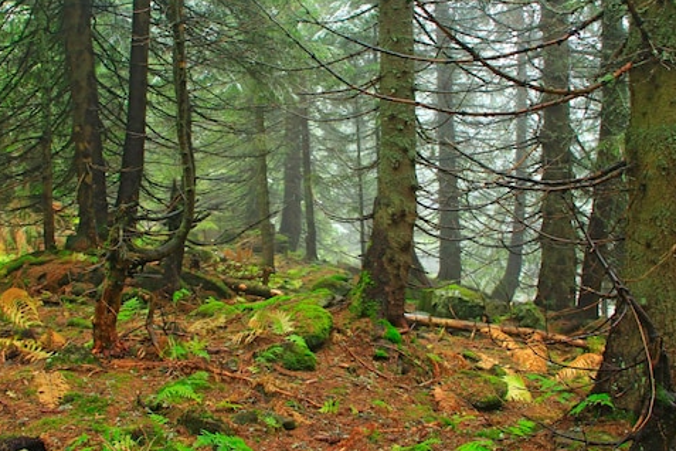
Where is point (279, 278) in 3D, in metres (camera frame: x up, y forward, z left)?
(-1.36, 13.31, 1.51)

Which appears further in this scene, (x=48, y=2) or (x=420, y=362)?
(x=48, y=2)

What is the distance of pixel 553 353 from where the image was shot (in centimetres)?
834

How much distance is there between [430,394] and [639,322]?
3.45 metres

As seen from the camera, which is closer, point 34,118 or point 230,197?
point 34,118

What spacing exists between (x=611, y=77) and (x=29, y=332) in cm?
539

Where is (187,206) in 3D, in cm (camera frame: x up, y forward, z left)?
(18, 469, 139)

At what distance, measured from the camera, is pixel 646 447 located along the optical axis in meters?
2.55

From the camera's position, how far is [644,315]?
7.83ft

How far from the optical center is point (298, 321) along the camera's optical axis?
21.1ft

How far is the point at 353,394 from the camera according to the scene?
517 centimetres

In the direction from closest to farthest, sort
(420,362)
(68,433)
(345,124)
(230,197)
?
1. (68,433)
2. (420,362)
3. (230,197)
4. (345,124)

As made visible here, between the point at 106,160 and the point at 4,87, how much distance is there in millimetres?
2429

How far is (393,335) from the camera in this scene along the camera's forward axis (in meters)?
6.66

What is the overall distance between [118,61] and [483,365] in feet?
29.8

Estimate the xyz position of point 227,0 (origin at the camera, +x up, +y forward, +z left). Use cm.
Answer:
(445, 988, 219)

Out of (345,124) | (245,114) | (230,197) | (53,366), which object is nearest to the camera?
(53,366)

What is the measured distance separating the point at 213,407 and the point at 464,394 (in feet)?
9.22

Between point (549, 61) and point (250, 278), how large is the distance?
8542mm

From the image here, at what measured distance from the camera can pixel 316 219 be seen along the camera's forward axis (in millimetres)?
27512

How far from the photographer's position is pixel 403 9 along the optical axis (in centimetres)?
672

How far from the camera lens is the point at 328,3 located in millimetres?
20388

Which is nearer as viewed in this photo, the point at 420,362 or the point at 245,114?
the point at 420,362
